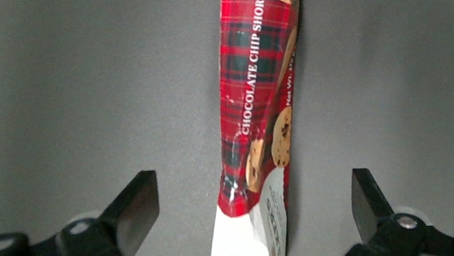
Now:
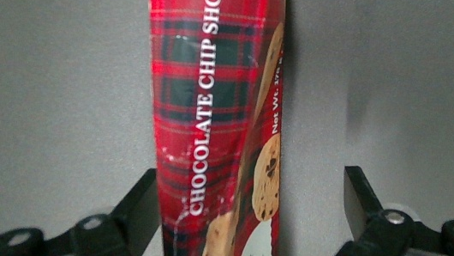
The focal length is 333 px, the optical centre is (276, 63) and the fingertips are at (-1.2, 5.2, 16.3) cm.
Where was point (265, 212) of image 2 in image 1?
[279, 161]
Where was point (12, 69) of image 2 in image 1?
[102, 54]
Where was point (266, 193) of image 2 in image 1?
[281, 148]
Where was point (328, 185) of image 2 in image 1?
[327, 147]
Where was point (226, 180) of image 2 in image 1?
[261, 118]
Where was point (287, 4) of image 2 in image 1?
[299, 13]
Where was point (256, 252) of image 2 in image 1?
[273, 186]
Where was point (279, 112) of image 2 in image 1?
[291, 91]
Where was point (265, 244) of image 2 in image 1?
[279, 185]
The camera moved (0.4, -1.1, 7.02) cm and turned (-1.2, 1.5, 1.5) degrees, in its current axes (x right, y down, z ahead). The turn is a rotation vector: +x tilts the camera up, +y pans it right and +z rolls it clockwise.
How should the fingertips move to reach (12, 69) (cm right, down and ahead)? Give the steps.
In image 1: (102, 54)
Lens distortion: small
Without the rotation = (102, 54) rotated by (1.2, -1.5, -1.5) degrees = (90, 52)
Shift in x = 90 - 12 = 78 px
Pixels from centre = 90 - 276 = -186 px
Depth = (focal length × move right - pixels from centre × move ahead) / shift = (333 × 0.4 - (-186) × 7.02) / 78 = (133.2 - (-1305.72)) / 78 = 1438.92 / 78 = 18.4 cm
Right of the camera = (x - centre x) × depth / focal length = (12 - 276) × 18.4 / 333 = -14.6 cm
Down from the camera = (y - centre y) × depth / focal length = (69 - 63) × 18.4 / 333 = 0.3 cm
From the fingertips = (right, down, depth) - fingertips = (-14.6, 0.3, 18.4) - (-1.2, 5.2, 16.3) = (-13.4, -4.9, 2.1) cm
Between the fingers? no
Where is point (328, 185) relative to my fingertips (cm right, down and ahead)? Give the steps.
In image 1: (327, 147)
Lens distortion: small
Without the rotation = (327, 147) rotated by (1.2, -1.5, -1.5) degrees = (320, 138)
Shift in y = 138 - 185 = -47 px
Pixels from centre = 138 - 63 = 75 px
Depth = (focal length × move down - pixels from centre × move ahead) / shift = (333 × (-1.1) - 75 × 7.02) / (-47) = (-366.3 - 526.5) / (-47) = -892.8 / (-47) = 19.0 cm
Right of the camera = (x - centre x) × depth / focal length = (328 - 276) × 19.0 / 333 = 3.0 cm
Down from the camera = (y - centre y) × depth / focal length = (185 - 63) × 19.0 / 333 = 7.0 cm
From the fingertips = (right, down, depth) - fingertips = (3.0, 7.0, 19.0) - (-1.2, 5.2, 16.3) = (4.2, 1.8, 2.7) cm
Between the fingers? no
